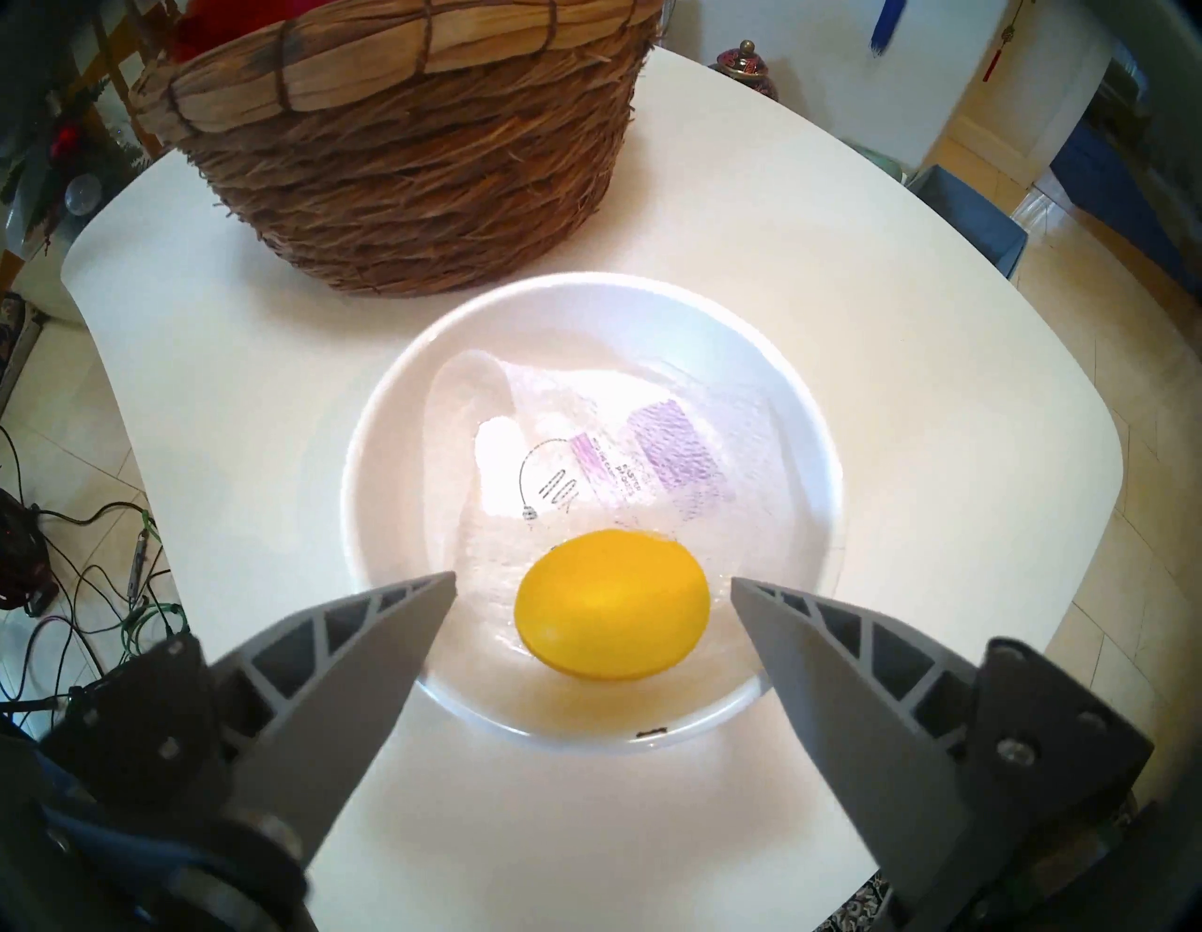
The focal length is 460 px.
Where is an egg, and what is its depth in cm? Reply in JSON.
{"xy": [615, 606], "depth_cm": 10.5}
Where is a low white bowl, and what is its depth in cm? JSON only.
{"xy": [574, 318], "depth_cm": 15.7}
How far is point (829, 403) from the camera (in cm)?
19.5
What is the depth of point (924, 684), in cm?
6.1
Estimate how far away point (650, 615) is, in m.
0.11
